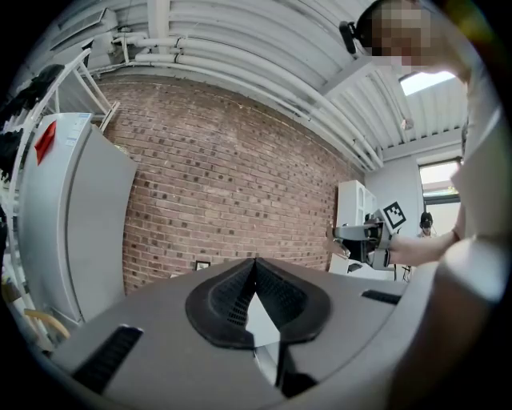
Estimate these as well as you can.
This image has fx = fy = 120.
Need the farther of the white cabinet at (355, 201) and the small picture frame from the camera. The white cabinet.
